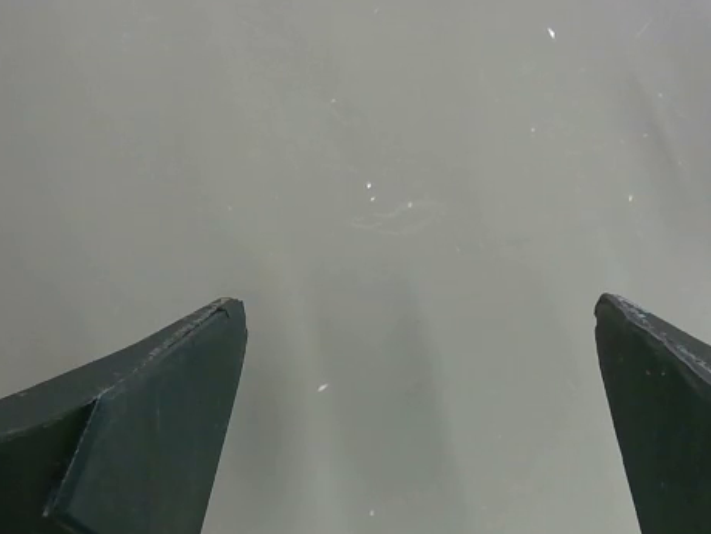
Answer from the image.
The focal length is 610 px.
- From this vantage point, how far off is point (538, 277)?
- 28.9 centimetres
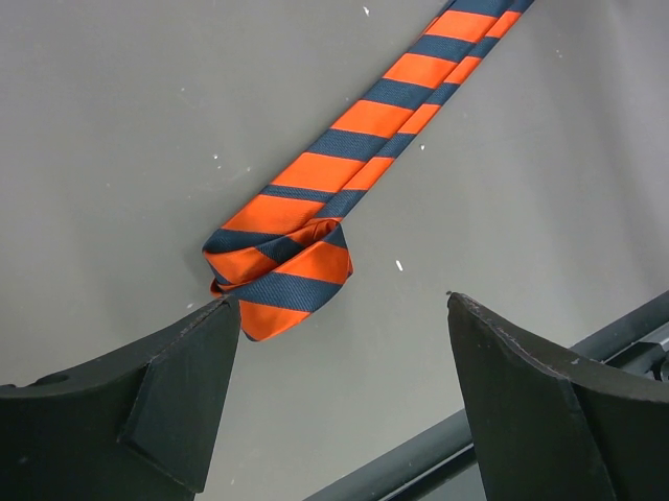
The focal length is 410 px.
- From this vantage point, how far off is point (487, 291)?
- 31.7 centimetres
